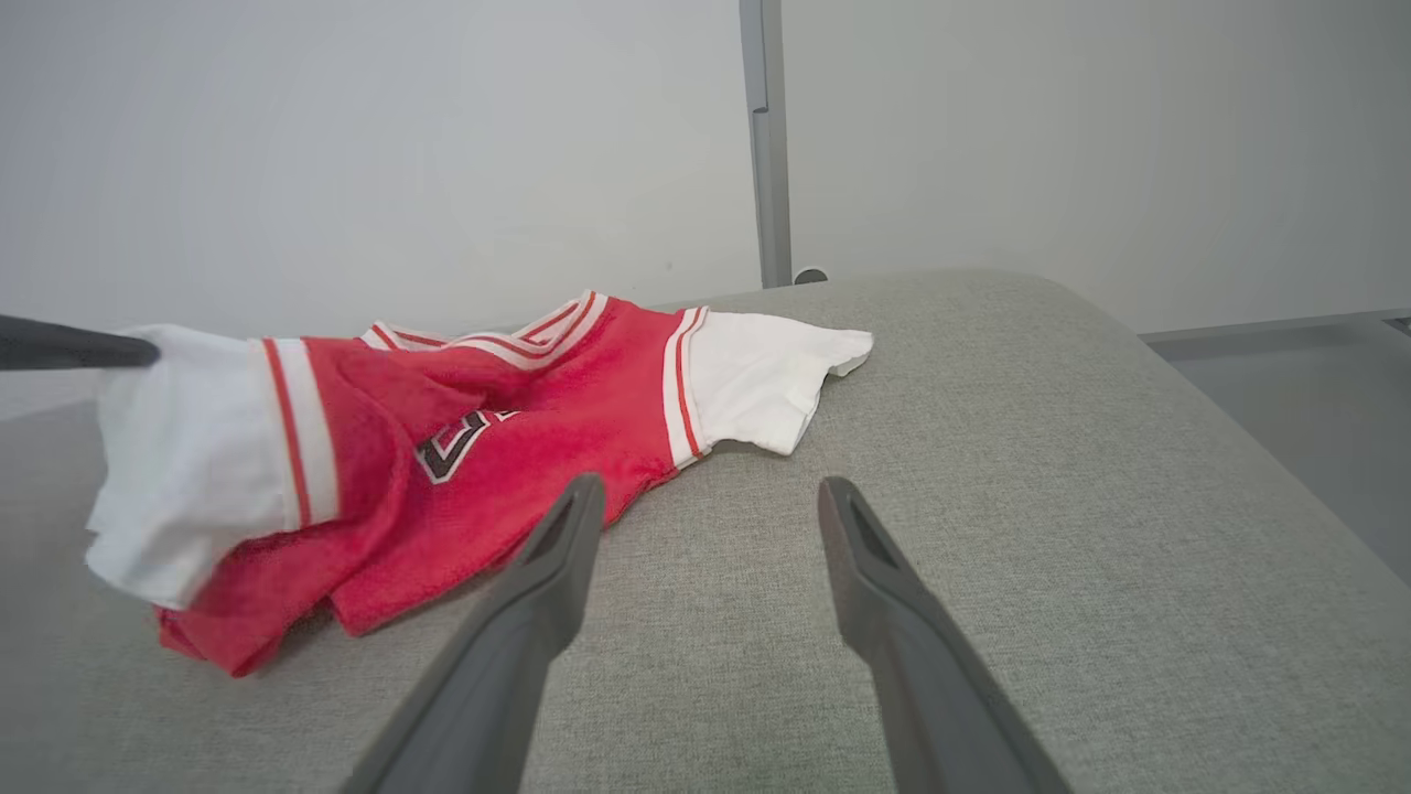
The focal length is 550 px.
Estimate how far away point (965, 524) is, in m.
0.236
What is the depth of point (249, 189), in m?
0.540
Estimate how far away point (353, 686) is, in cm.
21.0
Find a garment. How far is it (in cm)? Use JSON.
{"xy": [419, 442], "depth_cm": 25.8}
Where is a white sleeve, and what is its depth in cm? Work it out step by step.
Location: (193, 494)
Edge pixels: (186, 605), (207, 334)
Span in pixels = sqrt((207 - 186)^2 + (605 - 334)^2) = 272 px
Physical span ≈ 10.0 cm
Depth = focal length * physical span / span in pixels = 550 * 10.0 / 272 = 20.2 cm
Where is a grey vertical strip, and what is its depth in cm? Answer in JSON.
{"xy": [766, 40], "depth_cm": 52.7}
